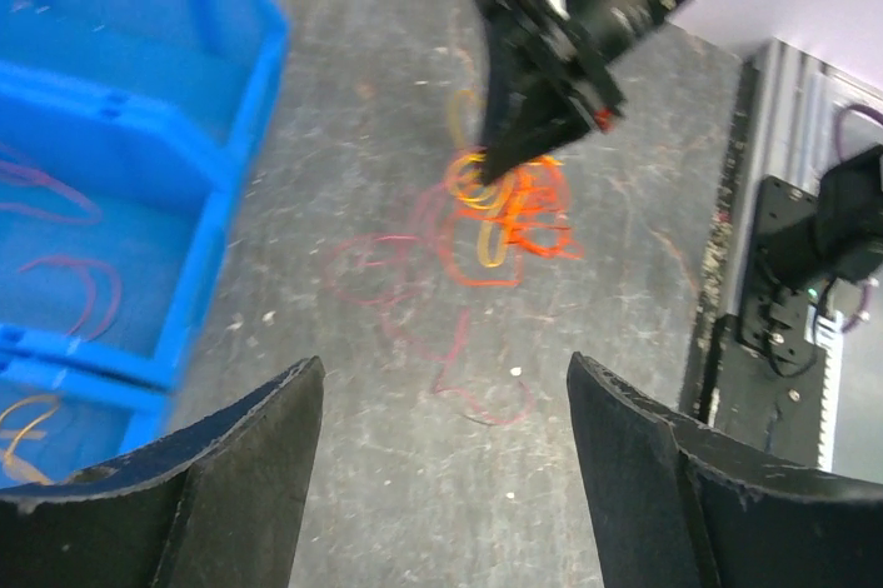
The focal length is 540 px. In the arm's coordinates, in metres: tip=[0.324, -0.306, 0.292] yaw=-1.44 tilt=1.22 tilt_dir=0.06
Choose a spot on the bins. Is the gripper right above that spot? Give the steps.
Bins: pixel (51, 250)
Where the gripper would land: (382, 446)
Error right in the image ≈ -0.250 m
Error up in the image ≈ 0.135 m
Image right, in the arm's axes = (cos(yaw), sin(yaw)) = (cos(-1.44), sin(-1.44)) = (0.130, -0.991)
Image up, in the arm's axes = (-sin(yaw), cos(yaw)) = (0.991, 0.130)
Move = error right * image right + error up * image up = -0.250 * (0.130, -0.991) + 0.135 * (0.991, 0.130) = (0.101, 0.265) m
Goal = tip + move = (0.324, -0.306) + (0.101, 0.265) = (0.425, -0.041) m
Length of the move = sqrt(0.101^2 + 0.265^2) = 0.284 m
Lined up (within 0.02 m)? 0.284 >= 0.02, so no
